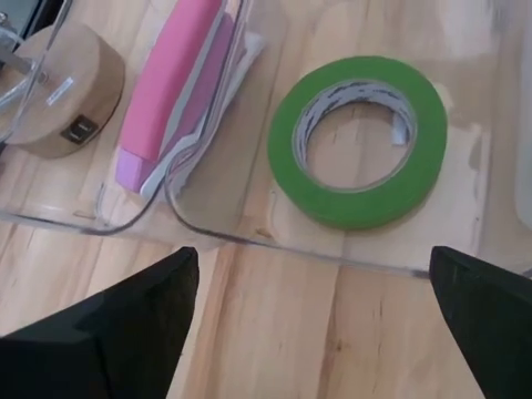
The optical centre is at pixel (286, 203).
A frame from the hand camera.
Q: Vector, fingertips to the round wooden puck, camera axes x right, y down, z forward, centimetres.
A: [-21.0, -11.5, 22.4]
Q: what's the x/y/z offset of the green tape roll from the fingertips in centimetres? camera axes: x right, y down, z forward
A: [3.9, -10.5, 13.8]
